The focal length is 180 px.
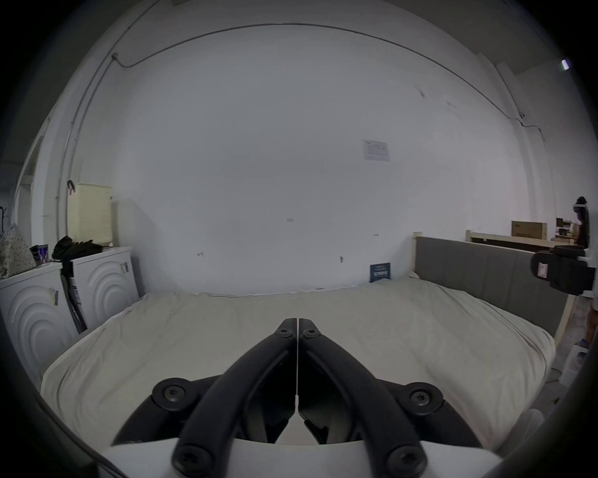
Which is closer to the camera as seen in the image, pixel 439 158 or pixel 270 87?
pixel 270 87

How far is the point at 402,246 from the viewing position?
1256 millimetres

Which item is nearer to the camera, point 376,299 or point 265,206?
point 376,299

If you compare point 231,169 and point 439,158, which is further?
point 439,158

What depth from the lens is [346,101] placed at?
3.678ft

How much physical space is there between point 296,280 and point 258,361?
45.72 inches

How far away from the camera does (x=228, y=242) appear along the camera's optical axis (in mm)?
1145

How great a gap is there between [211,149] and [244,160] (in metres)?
0.27

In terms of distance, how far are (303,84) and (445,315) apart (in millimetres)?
1740

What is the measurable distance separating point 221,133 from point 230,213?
1.946 feet

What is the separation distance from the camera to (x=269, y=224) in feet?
3.80

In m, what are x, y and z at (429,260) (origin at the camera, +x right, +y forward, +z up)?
(0.877, 1.002, -0.140)

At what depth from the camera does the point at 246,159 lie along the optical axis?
3.621ft

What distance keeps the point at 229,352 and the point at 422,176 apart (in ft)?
5.70

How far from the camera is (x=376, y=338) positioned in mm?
558

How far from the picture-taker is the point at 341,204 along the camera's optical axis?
1.19 m

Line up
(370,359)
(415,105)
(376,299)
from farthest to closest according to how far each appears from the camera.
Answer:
(415,105), (376,299), (370,359)

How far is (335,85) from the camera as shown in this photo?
3.597ft

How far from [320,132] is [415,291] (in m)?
1.22

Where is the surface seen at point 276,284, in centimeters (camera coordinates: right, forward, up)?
(-15.4, 119.2, -30.6)

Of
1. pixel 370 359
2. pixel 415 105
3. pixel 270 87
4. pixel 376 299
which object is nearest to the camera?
pixel 370 359

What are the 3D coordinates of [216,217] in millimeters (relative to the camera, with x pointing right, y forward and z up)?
(-552, 1124, 144)

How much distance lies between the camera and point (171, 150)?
103.5 centimetres
